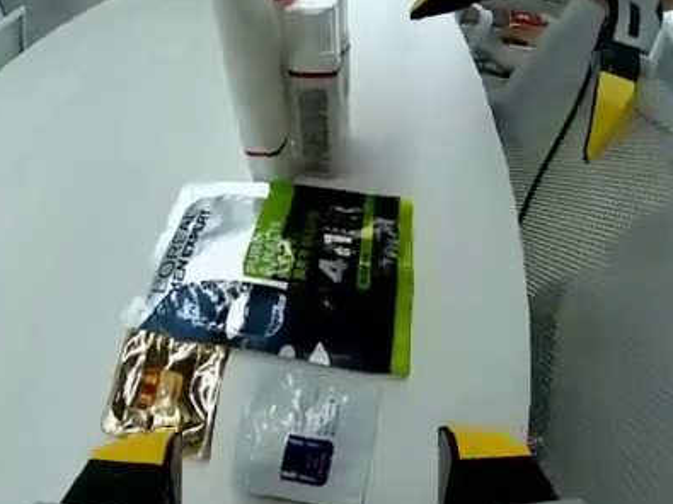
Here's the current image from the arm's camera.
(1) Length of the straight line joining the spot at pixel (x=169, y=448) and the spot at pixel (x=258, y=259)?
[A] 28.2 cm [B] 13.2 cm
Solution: [B]
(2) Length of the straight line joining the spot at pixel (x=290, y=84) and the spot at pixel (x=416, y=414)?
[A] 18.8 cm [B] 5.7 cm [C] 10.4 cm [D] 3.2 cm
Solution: [A]
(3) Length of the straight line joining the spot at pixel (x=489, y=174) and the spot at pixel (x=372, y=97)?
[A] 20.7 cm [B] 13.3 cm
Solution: [B]
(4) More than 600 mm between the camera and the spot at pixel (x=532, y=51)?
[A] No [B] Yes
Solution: [A]
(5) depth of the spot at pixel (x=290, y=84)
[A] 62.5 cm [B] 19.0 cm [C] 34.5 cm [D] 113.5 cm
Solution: [B]
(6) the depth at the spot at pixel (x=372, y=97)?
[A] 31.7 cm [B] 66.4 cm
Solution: [A]
